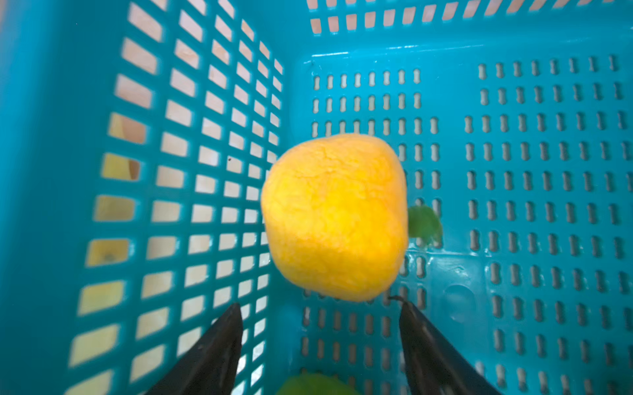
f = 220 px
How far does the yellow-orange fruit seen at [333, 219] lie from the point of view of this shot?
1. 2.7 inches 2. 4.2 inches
1. 2.7 inches
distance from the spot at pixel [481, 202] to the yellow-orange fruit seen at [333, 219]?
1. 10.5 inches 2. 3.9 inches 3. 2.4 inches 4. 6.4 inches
2. 3.9 inches
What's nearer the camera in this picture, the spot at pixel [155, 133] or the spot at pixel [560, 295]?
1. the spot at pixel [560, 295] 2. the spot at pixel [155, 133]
2. the spot at pixel [155, 133]
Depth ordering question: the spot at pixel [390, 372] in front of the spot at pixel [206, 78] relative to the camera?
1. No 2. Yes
1. No
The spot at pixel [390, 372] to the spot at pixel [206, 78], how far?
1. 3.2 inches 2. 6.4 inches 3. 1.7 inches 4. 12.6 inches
2. 6.4 inches
